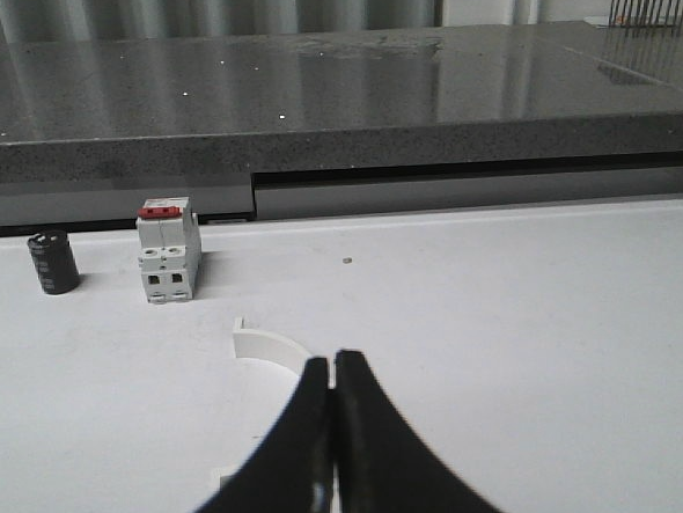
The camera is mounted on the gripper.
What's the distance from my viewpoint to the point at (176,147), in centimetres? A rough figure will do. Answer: Approximately 52 cm
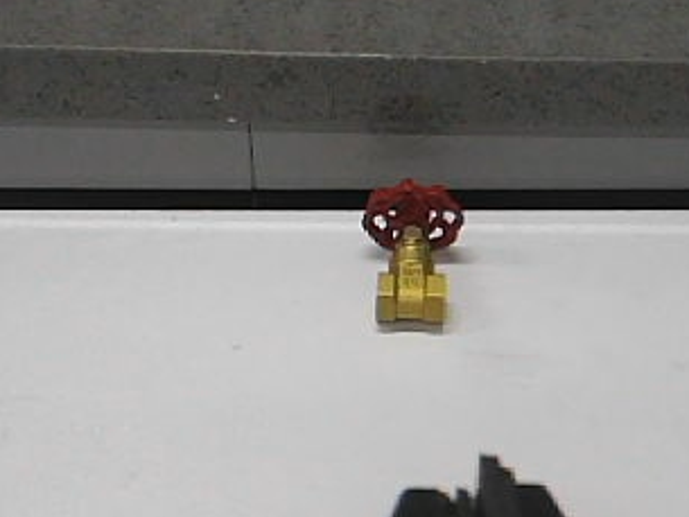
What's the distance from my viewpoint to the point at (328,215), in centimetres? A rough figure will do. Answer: Approximately 62 cm
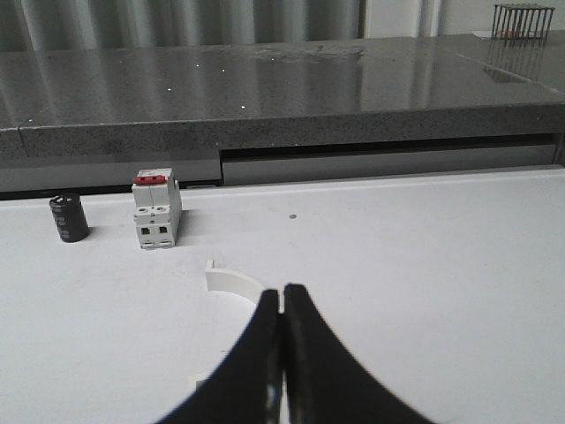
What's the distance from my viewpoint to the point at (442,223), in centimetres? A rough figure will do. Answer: Approximately 48 cm
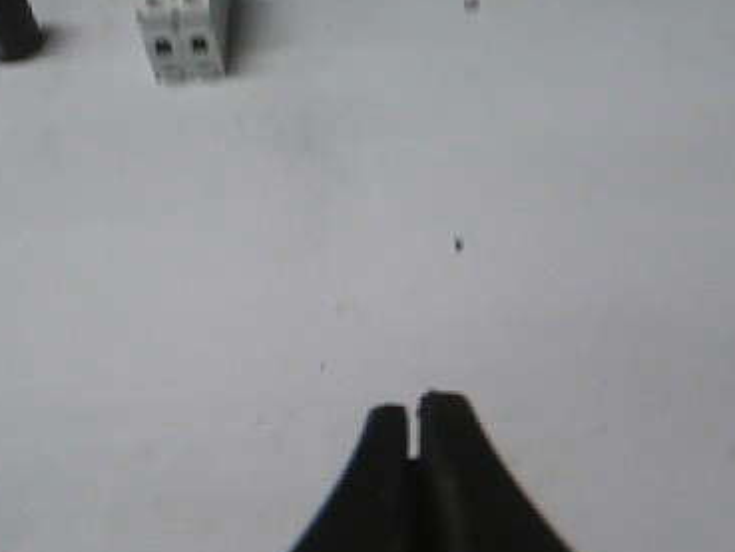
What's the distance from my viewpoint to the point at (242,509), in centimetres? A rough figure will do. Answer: Approximately 35 cm
